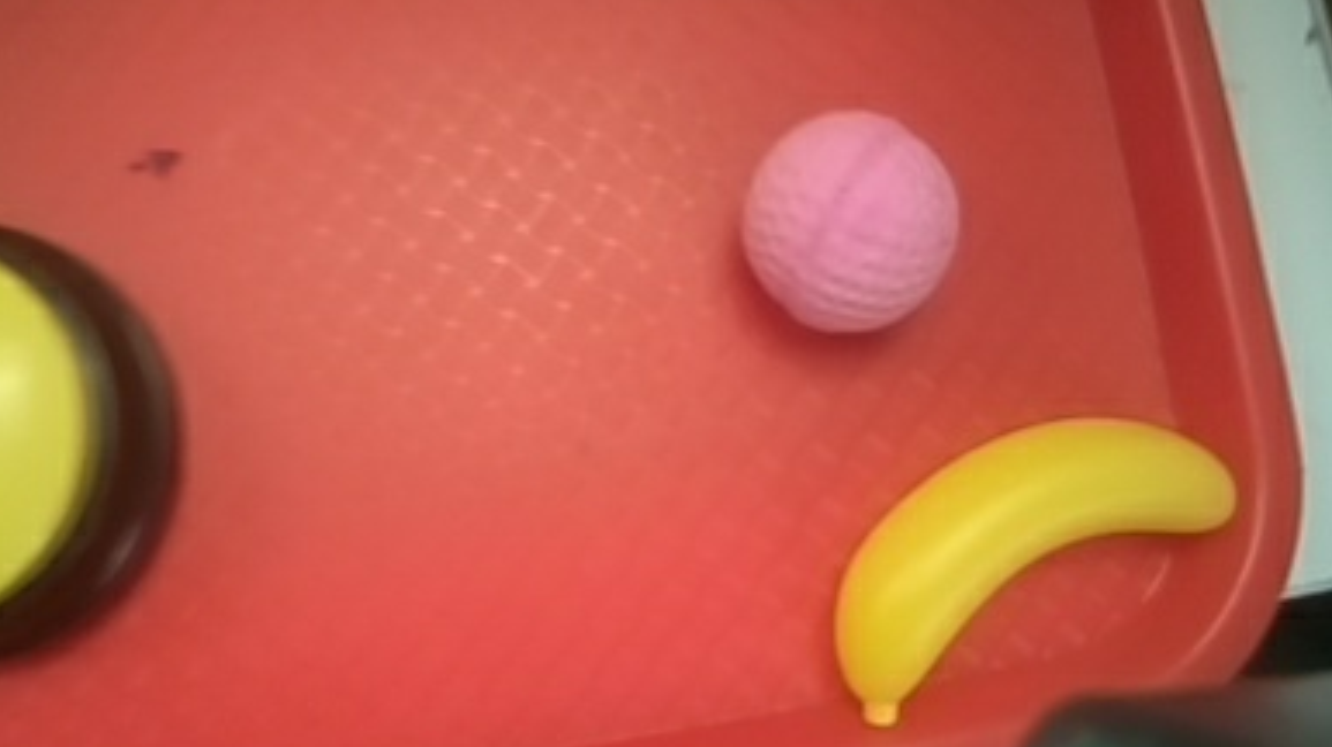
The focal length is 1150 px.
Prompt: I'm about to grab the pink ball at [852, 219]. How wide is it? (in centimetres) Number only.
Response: 3.9

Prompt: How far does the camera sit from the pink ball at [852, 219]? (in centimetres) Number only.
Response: 20.8

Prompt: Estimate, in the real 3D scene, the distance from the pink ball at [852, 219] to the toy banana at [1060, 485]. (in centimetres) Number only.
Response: 7.0

